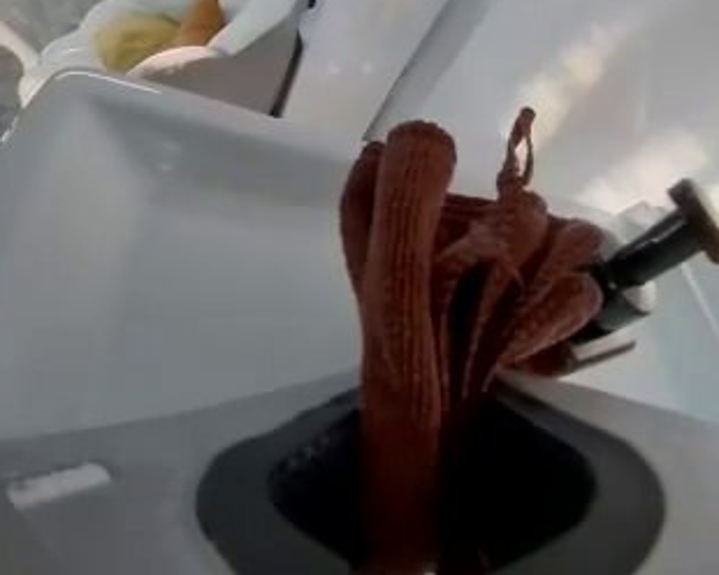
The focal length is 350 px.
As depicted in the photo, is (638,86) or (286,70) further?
(286,70)

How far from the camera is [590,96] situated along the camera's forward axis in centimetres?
37.3

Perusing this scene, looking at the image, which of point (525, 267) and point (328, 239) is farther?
point (328, 239)

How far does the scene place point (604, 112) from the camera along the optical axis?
1.164ft

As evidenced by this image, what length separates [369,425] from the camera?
0.092 meters

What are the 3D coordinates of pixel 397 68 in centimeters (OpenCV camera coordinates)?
(9.5, -63.0, 87.4)

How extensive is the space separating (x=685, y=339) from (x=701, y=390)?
0.054m

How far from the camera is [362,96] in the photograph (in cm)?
95.9

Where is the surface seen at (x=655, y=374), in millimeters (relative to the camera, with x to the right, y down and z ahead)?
(263, 97, 259)

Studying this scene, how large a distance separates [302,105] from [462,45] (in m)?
0.514

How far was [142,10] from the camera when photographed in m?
0.874

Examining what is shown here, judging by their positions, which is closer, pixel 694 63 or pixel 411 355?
pixel 411 355

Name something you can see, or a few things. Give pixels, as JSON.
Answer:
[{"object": "cloth", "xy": [434, 288]}]

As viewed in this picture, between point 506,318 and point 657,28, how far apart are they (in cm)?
49.6

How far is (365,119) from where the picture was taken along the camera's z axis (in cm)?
105.2

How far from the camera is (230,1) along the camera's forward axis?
2.862 feet

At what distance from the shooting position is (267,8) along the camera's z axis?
29.63 inches

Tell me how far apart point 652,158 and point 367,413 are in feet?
1.421
